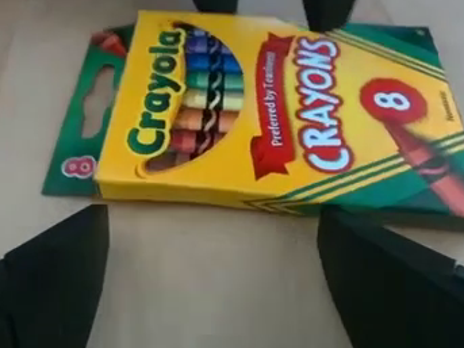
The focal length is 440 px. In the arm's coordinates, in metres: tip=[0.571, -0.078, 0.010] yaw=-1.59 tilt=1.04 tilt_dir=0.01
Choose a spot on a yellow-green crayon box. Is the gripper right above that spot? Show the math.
Yellow-green crayon box: at (276, 118)
Where the gripper would land: (211, 240)
Gap right in the image ≈ 0.019 m
Gap up in the image ≈ 0.031 m
Image right, in the arm's axes = (cos(yaw), sin(yaw)) = (cos(-1.59), sin(-1.59)) = (-0.019, -1.000)
Image up, in the arm's axes = (-sin(yaw), cos(yaw)) = (1.000, -0.019)
Move = gap right × image right + gap up × image up = 0.019 × (-0.019, -1.000) + 0.031 × (1.000, -0.019) = (0.031, -0.020) m
Goal = tip + move = (0.571, -0.078) + (0.031, -0.020) = (0.602, -0.098) m
Distance to move = √(0.031² + (-0.020)²) = 0.037 m
Lined up (within 0.02 m)? 0.037 ≥ 0.02, so no
